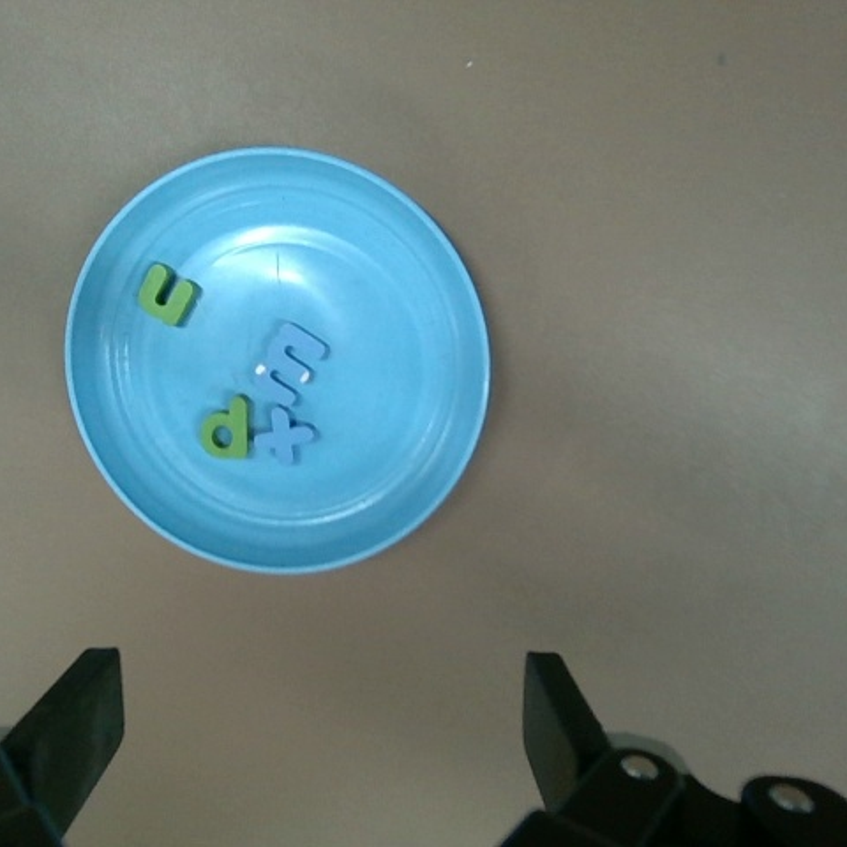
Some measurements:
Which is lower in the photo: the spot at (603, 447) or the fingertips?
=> The fingertips
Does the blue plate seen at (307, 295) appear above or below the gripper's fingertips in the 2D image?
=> Above
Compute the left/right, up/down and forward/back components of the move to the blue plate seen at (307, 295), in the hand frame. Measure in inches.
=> Left by 0.7 inches / up by 4.4 inches / forward by 6.9 inches
